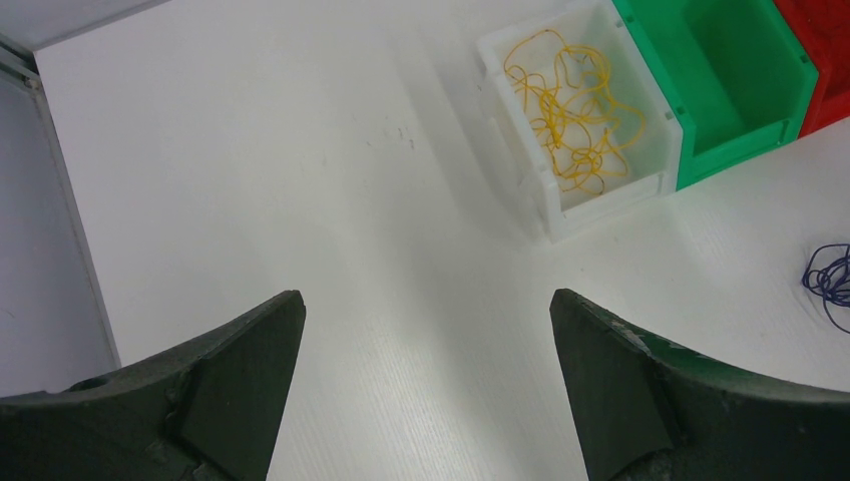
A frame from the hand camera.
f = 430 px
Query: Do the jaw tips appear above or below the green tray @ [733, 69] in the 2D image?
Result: Below.
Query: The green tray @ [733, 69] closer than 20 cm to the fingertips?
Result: No.
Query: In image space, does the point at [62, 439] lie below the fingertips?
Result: Yes.
